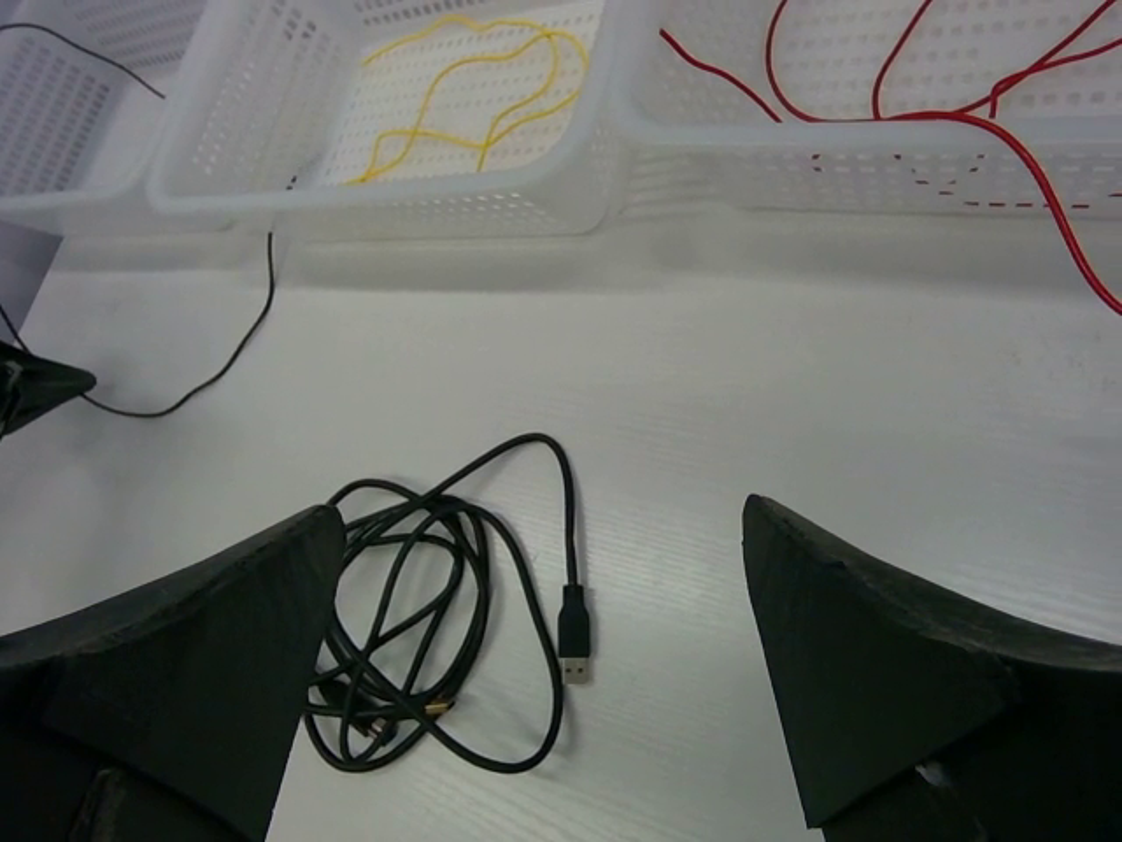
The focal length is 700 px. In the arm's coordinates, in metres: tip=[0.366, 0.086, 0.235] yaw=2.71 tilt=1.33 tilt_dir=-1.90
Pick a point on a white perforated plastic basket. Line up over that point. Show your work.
White perforated plastic basket: at (1054, 121)
Spot straight below the gripper: (740, 634)
Offset right in the image ≈ 0.145 m
Offset up in the image ≈ 0.141 m
Image right, in the arm's axes = (cos(yaw), sin(yaw)) = (cos(2.71), sin(2.71)) = (-0.908, 0.418)
Image up, in the arm's axes = (-sin(yaw), cos(yaw)) = (-0.418, -0.908)
Move = offset right · image right + offset up · image up = 0.145 · (-0.908, 0.418) + 0.141 · (-0.418, -0.908) = (-0.191, -0.067) m
Goal = tip + move = (0.366, 0.086) + (-0.191, -0.067) = (0.175, 0.019) m
Distance to move = √((-0.191)² + (-0.067)²) = 0.202 m
Lined up before the move (within 0.02 m)? 0.202 ≥ 0.02, so no
